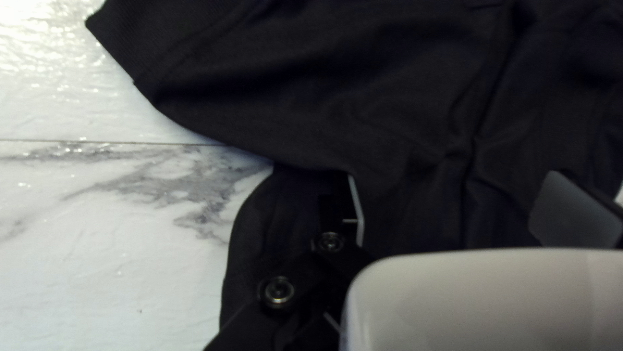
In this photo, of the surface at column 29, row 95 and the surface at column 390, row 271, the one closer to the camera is the surface at column 390, row 271.
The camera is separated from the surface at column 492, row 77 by twenty centimetres.
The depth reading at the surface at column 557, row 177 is thirteen centimetres.
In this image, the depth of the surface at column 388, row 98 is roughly eighteen centimetres.
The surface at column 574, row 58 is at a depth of twenty centimetres.
